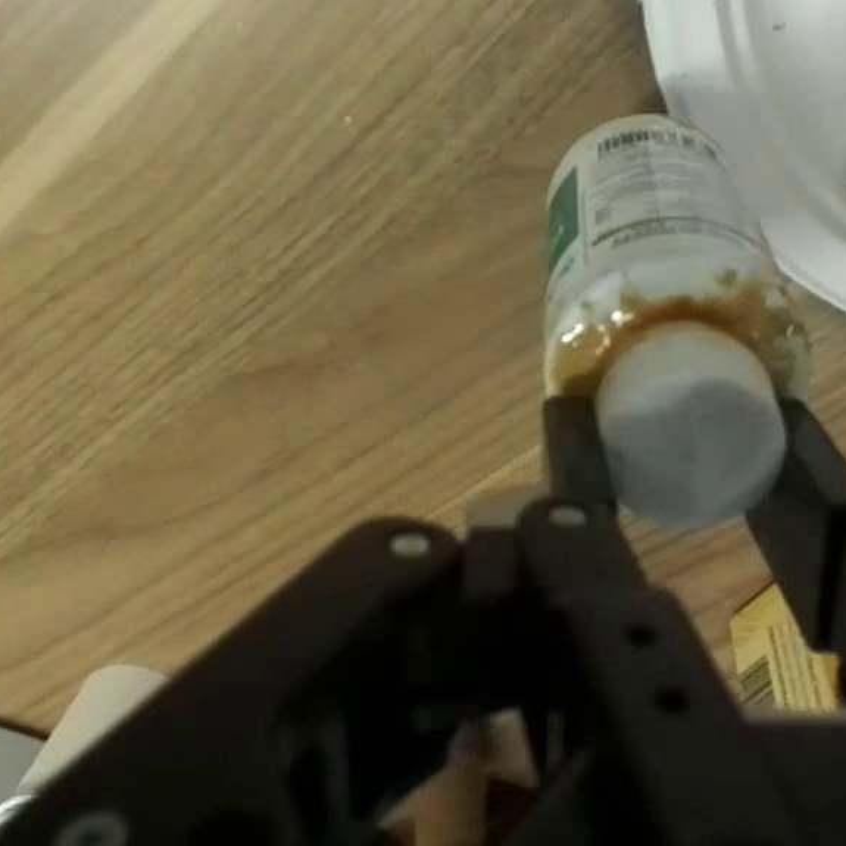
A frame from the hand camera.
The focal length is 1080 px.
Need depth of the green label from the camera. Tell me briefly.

The camera is 21.2 cm from the green label.

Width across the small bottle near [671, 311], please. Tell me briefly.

4.0 cm or so.

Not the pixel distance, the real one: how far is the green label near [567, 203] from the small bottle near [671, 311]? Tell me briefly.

approx 5.2 cm

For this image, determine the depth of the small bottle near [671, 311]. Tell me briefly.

16.6 cm from the camera.

